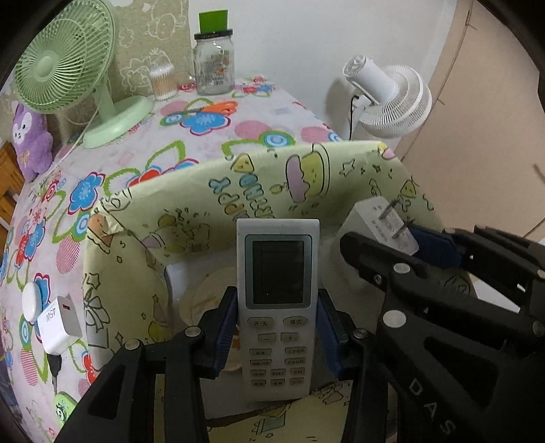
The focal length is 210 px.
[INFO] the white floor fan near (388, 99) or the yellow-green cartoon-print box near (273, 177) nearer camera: The yellow-green cartoon-print box
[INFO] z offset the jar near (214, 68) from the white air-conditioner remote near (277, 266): 172mm
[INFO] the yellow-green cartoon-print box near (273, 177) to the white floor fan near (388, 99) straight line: 596mm
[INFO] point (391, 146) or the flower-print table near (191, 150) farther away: Point (391, 146)
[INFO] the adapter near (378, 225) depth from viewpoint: 98mm
